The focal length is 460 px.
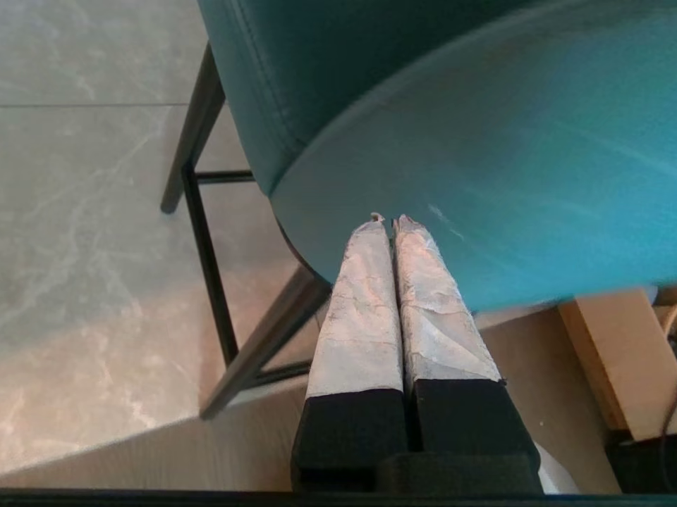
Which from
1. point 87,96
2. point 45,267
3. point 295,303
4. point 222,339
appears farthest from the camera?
point 87,96

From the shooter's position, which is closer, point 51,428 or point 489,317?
point 51,428

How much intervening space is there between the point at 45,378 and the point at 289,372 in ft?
1.18

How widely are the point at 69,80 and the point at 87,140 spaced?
137mm

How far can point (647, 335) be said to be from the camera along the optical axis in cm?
86.7

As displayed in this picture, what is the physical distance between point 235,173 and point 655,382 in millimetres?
865

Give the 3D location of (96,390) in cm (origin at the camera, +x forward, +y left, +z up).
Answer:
(69.8, 36.7, -20.9)

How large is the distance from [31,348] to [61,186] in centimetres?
28.2

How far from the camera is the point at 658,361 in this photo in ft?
2.79

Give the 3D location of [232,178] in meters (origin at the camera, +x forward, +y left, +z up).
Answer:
(0.789, 0.180, 0.128)

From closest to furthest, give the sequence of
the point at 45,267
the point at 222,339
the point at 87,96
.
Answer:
the point at 222,339, the point at 45,267, the point at 87,96

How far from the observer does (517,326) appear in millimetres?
1042

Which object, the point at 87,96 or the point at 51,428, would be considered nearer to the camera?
the point at 51,428

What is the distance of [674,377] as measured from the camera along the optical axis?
83.4cm

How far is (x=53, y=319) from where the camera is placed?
0.71 meters

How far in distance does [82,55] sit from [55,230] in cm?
38.6

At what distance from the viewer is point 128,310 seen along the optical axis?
2.491 ft

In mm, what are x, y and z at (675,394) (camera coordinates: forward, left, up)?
(824, -625, -263)

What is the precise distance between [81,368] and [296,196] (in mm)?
608

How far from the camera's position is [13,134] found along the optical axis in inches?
31.67

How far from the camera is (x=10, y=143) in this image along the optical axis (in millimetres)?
796

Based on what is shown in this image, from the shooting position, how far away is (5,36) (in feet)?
2.85

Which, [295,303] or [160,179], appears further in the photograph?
[160,179]
